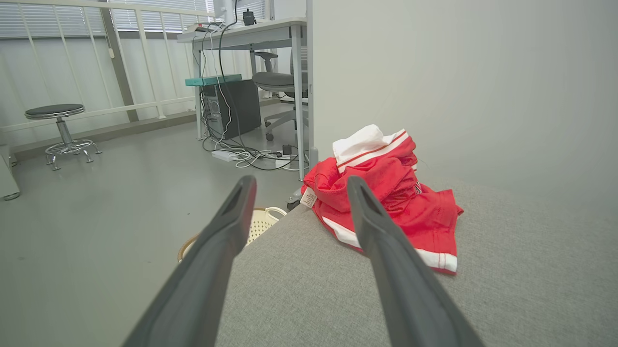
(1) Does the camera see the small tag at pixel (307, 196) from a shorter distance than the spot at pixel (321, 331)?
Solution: nope
